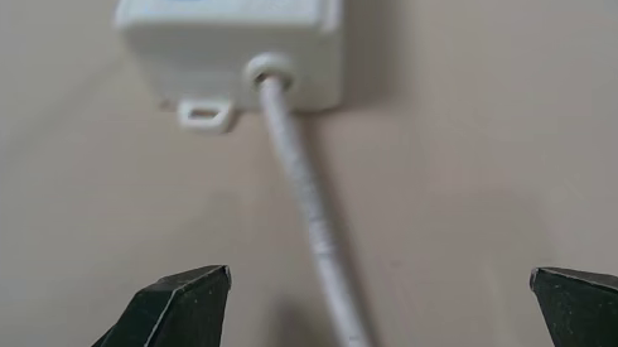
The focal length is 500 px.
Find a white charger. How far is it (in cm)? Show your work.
Position in the image: (225, 9)
Opposite edges: (120, 30), (341, 30)
Size in the image = 341 - 120 = 221 px
Physical size ~ 6.0 cm
Depth = focal length * physical size / size in the image = 500 * 6.0 / 221 = 13.6 cm
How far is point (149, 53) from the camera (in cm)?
14.0
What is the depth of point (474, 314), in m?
0.14
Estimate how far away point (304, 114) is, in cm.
16.3
